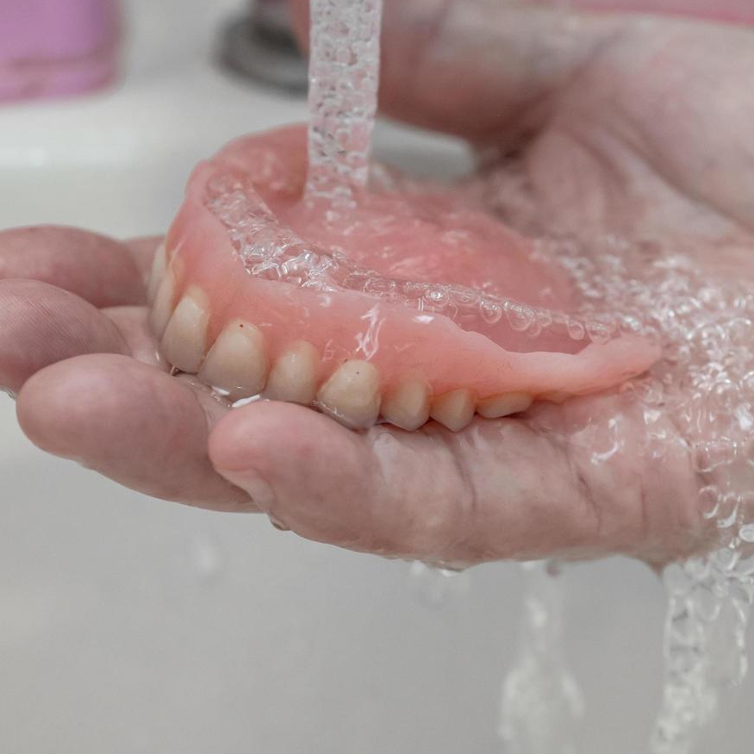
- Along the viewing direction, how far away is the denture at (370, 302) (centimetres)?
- 21.7 centimetres.
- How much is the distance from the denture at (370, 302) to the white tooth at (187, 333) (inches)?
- 0.8 inches.
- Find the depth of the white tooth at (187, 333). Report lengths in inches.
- 8.7 inches.
